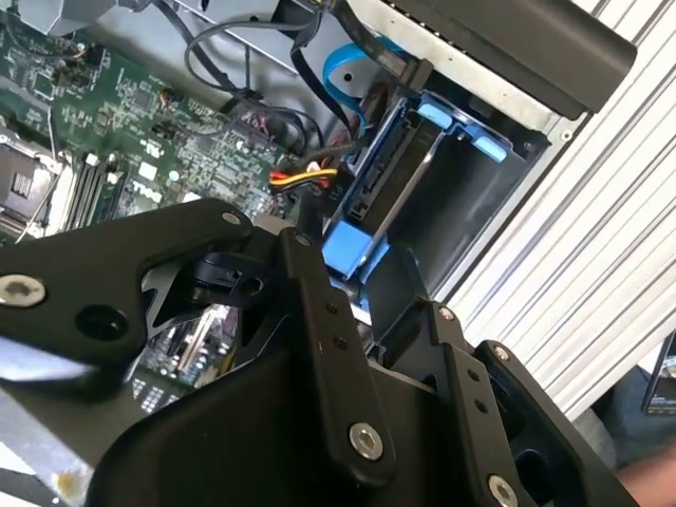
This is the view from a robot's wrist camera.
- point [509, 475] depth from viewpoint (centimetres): 7.0
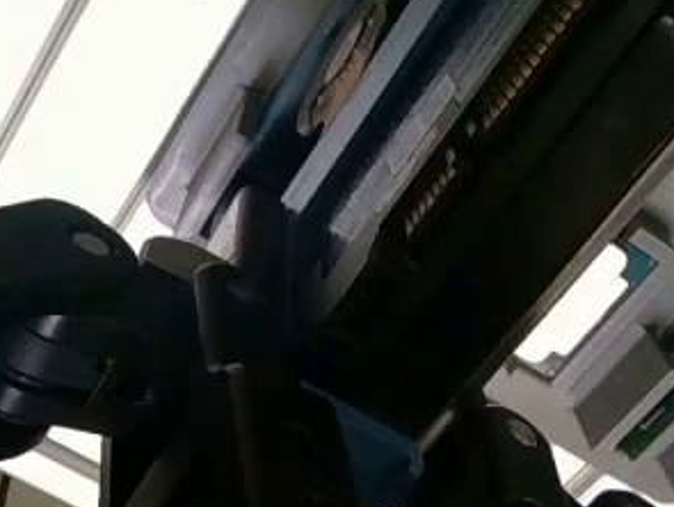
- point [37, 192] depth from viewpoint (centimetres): 25.9
